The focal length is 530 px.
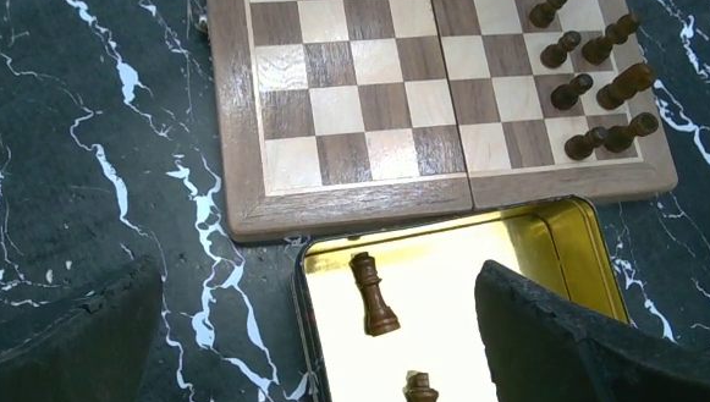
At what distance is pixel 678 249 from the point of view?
36.5 centimetres

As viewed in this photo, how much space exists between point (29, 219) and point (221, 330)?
128 millimetres

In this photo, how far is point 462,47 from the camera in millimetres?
344

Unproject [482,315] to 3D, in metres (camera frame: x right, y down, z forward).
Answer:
(0.034, 0.031, 0.144)

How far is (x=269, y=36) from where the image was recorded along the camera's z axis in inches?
12.70

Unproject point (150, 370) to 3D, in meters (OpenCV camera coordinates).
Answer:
(-0.113, 0.094, 0.285)

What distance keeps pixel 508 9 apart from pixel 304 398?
28.0cm

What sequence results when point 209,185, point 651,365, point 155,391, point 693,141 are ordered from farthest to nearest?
point 693,141, point 209,185, point 155,391, point 651,365

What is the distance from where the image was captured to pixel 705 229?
37.3 centimetres

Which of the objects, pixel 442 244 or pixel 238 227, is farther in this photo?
pixel 442 244

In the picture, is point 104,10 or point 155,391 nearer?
point 155,391

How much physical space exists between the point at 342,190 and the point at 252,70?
0.298ft

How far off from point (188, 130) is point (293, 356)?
15.1 centimetres

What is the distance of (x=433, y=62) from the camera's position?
337 millimetres

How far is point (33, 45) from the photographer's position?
1.045 ft

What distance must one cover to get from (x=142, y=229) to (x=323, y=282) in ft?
0.363

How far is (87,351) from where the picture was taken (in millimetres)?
98

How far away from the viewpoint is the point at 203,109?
32.9 centimetres

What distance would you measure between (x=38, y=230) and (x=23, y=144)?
2.11 inches

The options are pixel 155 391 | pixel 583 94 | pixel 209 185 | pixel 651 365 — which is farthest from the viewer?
pixel 583 94

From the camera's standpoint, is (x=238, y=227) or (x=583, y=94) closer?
(x=238, y=227)

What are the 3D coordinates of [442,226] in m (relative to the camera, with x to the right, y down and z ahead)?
(0.051, 0.015, 0.316)

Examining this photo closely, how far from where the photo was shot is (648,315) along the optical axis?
34.9 centimetres
